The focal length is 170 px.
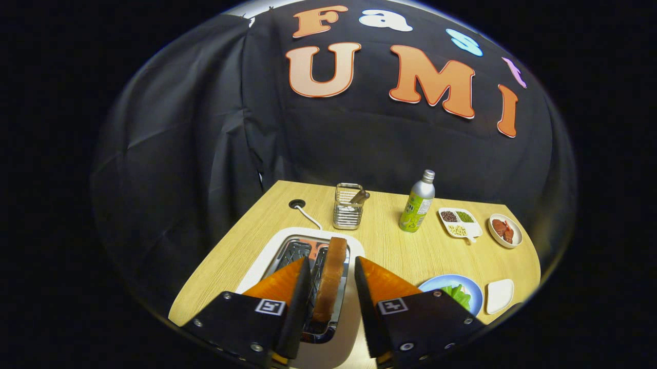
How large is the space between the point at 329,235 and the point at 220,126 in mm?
723

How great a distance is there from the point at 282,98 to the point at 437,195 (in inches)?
33.67

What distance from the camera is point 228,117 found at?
575mm

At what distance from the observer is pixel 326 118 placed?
62.0cm

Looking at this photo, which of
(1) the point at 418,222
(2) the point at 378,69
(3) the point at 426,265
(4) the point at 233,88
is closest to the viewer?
(3) the point at 426,265

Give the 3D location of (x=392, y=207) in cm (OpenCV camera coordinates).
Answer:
(20.6, 6.2, 54.8)

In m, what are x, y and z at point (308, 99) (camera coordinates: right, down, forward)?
(-0.100, -0.434, 0.588)

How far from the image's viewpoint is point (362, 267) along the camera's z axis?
0.119 metres

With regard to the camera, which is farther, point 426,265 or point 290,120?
point 290,120

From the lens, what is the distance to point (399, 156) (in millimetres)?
623

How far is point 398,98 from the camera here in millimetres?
486

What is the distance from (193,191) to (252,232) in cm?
43.4

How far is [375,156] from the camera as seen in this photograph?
0.652 m

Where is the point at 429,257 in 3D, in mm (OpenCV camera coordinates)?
(245, 191, 345)

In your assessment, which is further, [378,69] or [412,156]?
[412,156]

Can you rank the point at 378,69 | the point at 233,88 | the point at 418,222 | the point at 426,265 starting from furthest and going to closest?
the point at 233,88
the point at 378,69
the point at 418,222
the point at 426,265

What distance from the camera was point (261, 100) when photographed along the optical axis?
2.023 ft

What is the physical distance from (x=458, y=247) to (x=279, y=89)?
3.127 feet

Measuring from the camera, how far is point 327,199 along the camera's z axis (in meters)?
0.560

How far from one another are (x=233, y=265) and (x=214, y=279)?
2.67 inches

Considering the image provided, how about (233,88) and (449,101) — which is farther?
(233,88)

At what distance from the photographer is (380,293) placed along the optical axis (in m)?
0.080

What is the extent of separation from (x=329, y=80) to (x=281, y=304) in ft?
2.343
